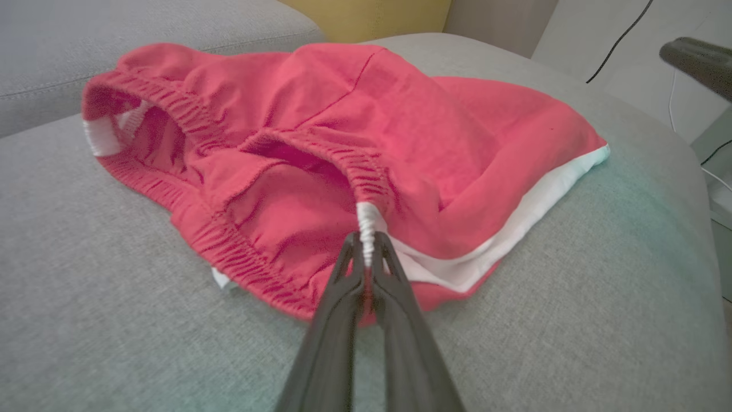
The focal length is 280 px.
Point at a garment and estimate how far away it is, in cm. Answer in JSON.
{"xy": [255, 179], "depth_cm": 13.0}
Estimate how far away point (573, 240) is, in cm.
18.0
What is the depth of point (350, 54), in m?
0.188
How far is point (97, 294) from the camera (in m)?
0.112
